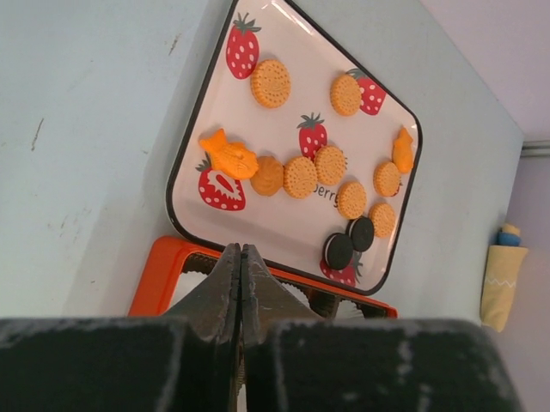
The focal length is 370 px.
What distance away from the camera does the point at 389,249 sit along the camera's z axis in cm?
53.5

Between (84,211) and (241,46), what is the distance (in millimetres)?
213

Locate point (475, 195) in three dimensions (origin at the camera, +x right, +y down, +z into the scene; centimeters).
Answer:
(37.3, -2.0, 71.9)

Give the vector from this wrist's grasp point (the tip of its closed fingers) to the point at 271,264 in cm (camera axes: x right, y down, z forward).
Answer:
(1.0, 4.5, 25.0)

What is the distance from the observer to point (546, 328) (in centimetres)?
76.3

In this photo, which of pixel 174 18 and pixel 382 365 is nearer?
pixel 382 365

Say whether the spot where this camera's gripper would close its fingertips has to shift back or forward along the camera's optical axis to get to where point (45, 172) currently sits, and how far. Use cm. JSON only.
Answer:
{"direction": "forward", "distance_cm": 11.5}

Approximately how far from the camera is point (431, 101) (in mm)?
591

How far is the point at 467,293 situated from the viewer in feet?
2.414

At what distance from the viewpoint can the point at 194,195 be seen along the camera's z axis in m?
0.342

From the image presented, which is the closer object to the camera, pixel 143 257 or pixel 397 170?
pixel 143 257

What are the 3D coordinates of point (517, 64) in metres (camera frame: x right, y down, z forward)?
(0.392, -0.229, 0.629)

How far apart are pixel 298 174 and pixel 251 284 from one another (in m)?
0.320

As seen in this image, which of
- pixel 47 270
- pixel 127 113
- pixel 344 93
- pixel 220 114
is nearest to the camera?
pixel 47 270

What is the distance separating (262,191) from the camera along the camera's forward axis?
1.270ft

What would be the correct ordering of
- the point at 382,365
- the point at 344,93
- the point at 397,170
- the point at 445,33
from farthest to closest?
the point at 445,33, the point at 397,170, the point at 344,93, the point at 382,365

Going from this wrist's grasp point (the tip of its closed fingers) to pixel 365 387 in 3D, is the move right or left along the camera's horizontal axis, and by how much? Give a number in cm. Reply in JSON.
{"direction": "right", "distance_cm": 2.1}

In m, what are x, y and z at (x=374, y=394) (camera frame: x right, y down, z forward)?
(0.008, 0.015, 0.030)

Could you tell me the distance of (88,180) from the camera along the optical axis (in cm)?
28.4

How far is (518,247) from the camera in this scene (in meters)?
0.763

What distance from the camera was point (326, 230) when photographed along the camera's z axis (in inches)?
18.21

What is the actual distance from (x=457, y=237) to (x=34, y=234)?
66.3 cm

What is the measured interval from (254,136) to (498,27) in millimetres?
432

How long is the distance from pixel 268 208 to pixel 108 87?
0.646ft

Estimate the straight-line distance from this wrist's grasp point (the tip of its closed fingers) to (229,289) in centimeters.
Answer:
5.5

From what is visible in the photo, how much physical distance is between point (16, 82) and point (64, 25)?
0.057 m
